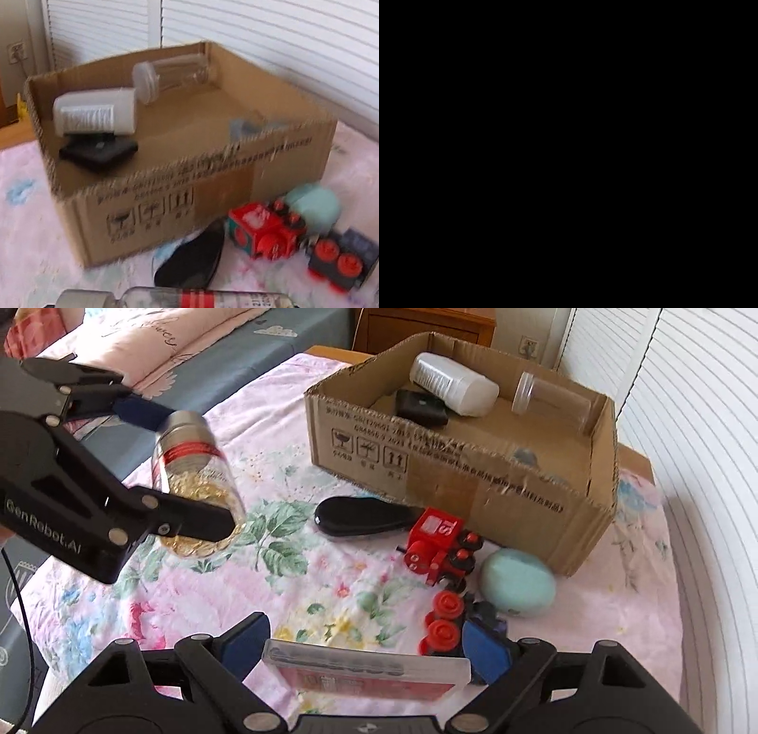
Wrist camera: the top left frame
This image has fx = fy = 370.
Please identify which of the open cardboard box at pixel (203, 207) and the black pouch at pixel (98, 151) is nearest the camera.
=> the open cardboard box
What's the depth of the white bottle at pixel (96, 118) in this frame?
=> 36.0 cm
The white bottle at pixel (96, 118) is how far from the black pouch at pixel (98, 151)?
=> 3.8 cm
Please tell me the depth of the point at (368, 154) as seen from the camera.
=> 40.6 cm
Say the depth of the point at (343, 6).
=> 52.6 cm
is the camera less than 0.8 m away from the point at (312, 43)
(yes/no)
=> yes
